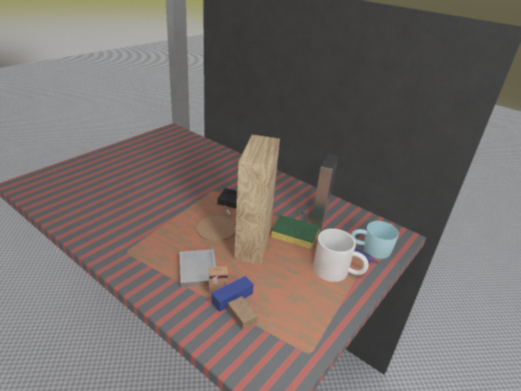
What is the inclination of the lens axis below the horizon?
~33°

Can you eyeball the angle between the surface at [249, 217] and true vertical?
~0°

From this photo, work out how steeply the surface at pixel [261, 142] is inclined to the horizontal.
~0°

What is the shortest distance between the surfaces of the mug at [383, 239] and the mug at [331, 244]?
~58 mm

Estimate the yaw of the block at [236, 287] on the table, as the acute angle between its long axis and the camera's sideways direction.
~38°

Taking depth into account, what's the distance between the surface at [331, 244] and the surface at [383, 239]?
~162 mm

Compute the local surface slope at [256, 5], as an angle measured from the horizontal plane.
~90°

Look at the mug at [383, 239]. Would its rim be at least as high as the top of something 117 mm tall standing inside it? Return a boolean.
false

